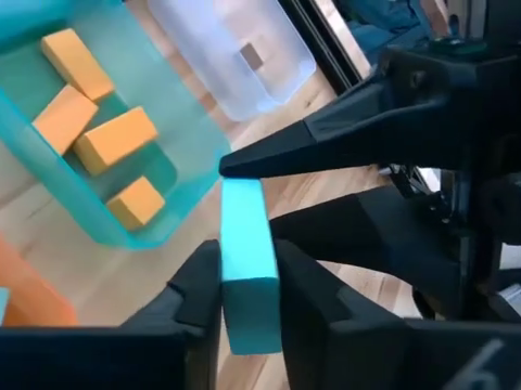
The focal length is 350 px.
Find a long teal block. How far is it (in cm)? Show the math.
Pixel: (250, 267)
Endpoints: (221, 266), (275, 264)
Size in the image = √((275 - 221)² + (266 - 264)²) = 54 px
Actual size ≈ 1.3 cm
Distance from the camera = focal length × actual size / size in the image = 350 × 1.3 / 54 = 8.4 cm
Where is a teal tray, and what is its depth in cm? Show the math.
Pixel: (9, 81)
Endpoints: (18, 158), (149, 37)
Size in the image = √((149 - 18)² + (158 - 37)²) = 178 px
Actual size ≈ 13.5 cm
Distance from the camera = focal length × actual size / size in the image = 350 × 13.5 / 178 = 26.5 cm
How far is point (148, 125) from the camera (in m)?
0.298
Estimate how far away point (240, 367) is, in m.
0.328
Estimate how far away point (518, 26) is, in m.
0.117
